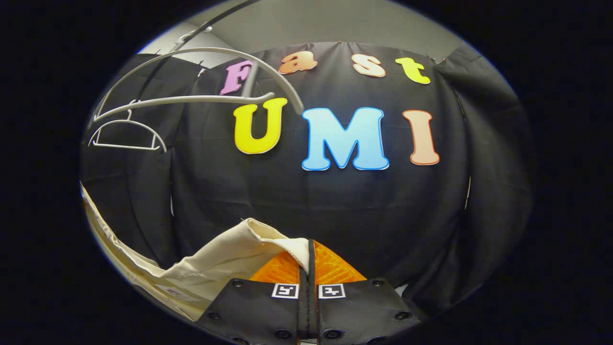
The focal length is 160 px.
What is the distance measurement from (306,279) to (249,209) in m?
0.71

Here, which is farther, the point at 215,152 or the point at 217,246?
the point at 215,152

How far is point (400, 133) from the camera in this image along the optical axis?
545 millimetres

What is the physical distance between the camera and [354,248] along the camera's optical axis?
0.61 meters

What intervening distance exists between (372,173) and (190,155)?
99.6 cm

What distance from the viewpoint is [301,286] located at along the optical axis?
68mm

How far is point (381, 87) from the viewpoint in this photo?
0.56m

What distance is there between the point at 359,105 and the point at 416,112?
0.29 metres

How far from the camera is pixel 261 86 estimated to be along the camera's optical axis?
2.276 feet

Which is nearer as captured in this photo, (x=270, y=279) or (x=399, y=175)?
(x=270, y=279)

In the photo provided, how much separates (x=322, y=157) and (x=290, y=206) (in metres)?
0.28

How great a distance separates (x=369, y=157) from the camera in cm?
56.7

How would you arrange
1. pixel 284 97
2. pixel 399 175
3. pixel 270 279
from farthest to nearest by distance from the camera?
pixel 284 97 > pixel 399 175 > pixel 270 279

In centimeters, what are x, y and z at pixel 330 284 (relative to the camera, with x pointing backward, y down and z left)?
(-6.5, 6.9, -1.3)

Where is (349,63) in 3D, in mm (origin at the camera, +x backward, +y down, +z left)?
(-595, -697, -229)

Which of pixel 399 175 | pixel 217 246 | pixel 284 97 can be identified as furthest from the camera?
pixel 284 97

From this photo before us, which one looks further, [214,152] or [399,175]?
[214,152]

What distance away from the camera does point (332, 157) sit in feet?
1.99

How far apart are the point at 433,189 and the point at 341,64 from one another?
85.1 cm

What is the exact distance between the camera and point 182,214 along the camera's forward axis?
0.70 metres

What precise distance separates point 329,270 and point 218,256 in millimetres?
113

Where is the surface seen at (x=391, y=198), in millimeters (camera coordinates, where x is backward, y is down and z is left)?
(-564, 103, -349)

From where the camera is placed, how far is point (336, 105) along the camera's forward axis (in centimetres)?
60.4
